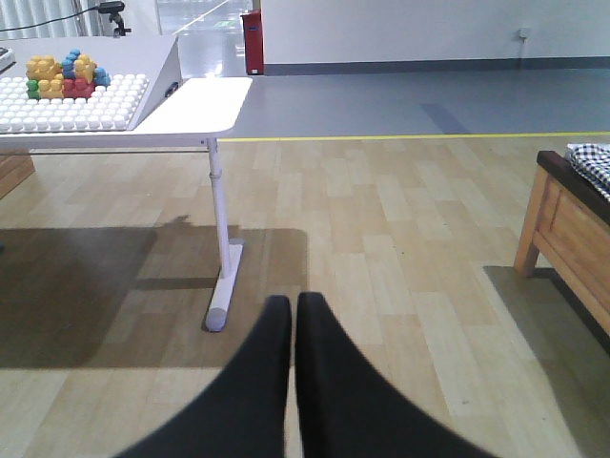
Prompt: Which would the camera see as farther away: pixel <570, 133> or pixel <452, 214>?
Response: Pixel <570, 133>.

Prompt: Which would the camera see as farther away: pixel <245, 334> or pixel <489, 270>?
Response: Pixel <489, 270>.

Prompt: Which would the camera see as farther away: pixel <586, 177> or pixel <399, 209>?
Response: Pixel <399, 209>.

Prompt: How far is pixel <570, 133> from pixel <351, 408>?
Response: About 11.2 ft.

